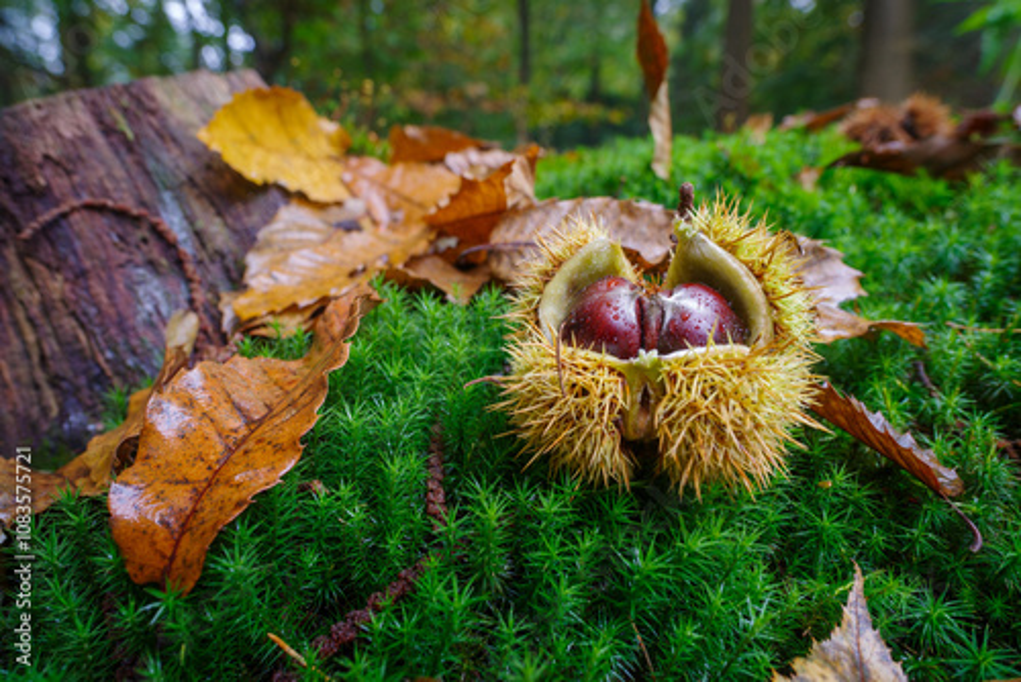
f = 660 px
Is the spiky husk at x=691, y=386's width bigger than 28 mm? yep
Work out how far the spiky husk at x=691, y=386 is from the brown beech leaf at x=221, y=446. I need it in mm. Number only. 100
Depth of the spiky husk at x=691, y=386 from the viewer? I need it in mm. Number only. 129
